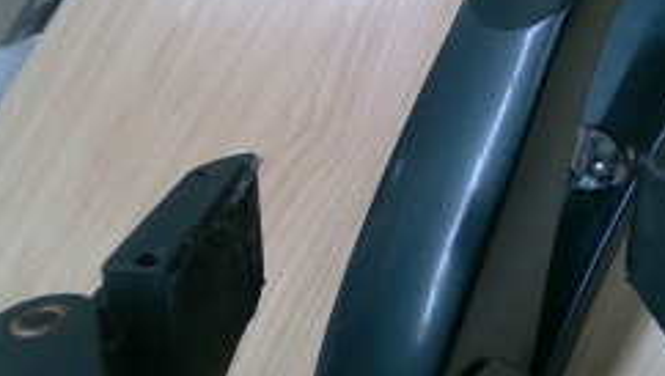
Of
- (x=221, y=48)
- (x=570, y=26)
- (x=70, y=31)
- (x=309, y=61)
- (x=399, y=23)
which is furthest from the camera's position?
(x=70, y=31)

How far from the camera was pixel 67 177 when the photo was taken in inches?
16.25

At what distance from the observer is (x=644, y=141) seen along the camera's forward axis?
18.3 cm

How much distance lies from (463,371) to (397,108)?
14.8 cm

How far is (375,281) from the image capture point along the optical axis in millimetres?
147

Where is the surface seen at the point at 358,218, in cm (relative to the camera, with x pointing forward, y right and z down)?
(25.9, 1.2, 1.3)

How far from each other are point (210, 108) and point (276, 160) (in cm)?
7.0

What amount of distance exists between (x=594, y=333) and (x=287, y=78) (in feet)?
0.658

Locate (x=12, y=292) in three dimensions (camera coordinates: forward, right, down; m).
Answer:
(0.400, -0.202, 0.066)

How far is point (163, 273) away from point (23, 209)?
40.9 cm

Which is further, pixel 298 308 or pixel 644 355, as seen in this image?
pixel 298 308

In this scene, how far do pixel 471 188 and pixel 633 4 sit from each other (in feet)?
0.392

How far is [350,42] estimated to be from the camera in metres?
0.299

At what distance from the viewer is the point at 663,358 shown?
17.2 cm

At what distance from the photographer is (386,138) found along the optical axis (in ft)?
0.868

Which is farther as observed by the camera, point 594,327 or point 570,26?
point 594,327

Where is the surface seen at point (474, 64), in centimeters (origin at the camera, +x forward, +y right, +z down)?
(13.6, 3.3, -2.9)

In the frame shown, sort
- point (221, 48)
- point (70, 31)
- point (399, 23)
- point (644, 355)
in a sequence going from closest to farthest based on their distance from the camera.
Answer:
point (644, 355) < point (399, 23) < point (221, 48) < point (70, 31)

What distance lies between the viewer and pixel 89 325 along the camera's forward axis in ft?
0.226

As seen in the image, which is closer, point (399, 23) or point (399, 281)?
point (399, 281)

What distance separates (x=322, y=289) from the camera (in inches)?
10.15

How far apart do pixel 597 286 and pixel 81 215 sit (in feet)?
1.031

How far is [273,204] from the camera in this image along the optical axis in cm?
29.2
